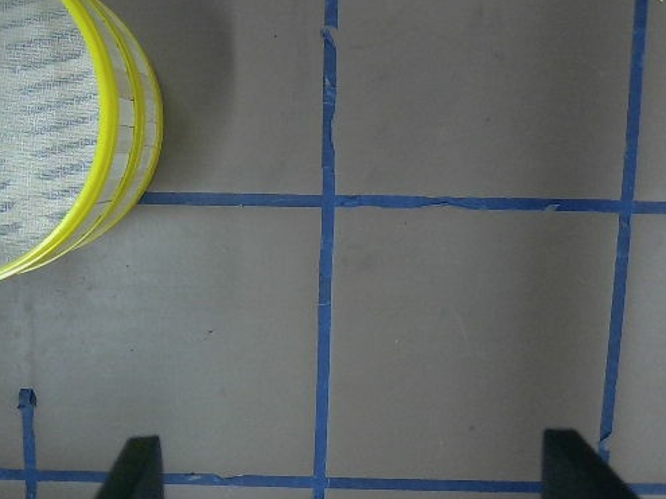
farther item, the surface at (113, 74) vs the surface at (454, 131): surface at (454, 131)
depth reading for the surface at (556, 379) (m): 0.531
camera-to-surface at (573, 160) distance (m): 0.501
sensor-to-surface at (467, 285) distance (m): 0.515
